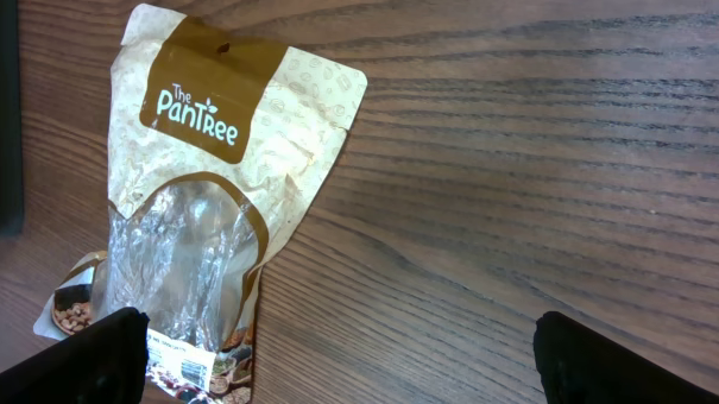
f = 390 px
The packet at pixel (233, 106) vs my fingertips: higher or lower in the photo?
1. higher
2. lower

1.

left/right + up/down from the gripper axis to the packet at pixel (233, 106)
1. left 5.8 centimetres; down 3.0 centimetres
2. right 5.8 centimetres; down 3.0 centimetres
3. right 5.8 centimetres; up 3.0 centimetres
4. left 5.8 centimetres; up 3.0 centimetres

4.

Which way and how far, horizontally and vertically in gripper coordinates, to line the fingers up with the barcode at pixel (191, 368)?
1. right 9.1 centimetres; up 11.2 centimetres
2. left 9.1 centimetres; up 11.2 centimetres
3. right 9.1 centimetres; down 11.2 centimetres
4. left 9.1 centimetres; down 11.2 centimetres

4.

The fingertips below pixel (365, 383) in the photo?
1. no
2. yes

1.

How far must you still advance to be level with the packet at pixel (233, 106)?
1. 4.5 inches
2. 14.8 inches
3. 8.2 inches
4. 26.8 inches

1.

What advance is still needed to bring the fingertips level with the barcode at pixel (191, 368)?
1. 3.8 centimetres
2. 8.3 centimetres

2.

